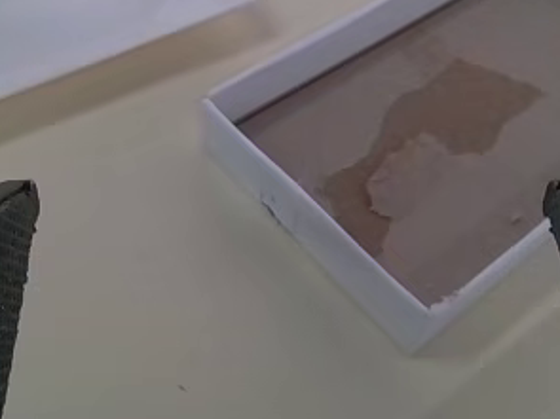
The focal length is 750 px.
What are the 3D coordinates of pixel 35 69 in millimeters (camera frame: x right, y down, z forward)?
(-82, -47, 243)

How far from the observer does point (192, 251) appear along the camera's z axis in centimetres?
21.4

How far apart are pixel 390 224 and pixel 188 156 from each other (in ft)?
0.21

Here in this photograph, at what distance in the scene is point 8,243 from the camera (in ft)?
0.29

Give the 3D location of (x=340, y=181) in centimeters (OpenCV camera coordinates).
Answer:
(1.8, -0.9, 23.2)

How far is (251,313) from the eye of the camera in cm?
20.5

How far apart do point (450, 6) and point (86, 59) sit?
0.14 metres

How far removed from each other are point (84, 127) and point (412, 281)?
0.11m

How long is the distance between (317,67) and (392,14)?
3.7 cm

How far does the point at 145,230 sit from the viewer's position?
217 millimetres

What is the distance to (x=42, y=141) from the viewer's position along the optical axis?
23.0cm

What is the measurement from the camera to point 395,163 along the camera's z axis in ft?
0.78

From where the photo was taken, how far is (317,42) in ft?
0.81

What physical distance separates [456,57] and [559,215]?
6.99 inches

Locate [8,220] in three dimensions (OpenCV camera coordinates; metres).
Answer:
(-0.032, 0.001, 0.088)

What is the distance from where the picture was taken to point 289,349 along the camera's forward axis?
0.20 metres

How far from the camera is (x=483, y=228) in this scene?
0.746 feet

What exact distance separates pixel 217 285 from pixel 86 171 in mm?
55
